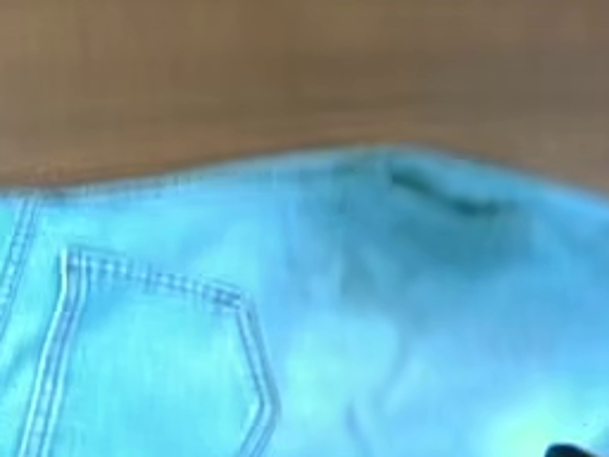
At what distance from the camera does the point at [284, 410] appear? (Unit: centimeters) 42 centimeters.
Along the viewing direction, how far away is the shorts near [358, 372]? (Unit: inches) 17 inches.
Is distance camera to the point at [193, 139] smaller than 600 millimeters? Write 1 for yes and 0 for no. 1
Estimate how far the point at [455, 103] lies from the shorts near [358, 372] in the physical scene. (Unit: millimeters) 201 millimeters.
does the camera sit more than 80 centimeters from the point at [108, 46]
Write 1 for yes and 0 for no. 0
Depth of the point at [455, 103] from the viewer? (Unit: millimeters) 535 millimeters.
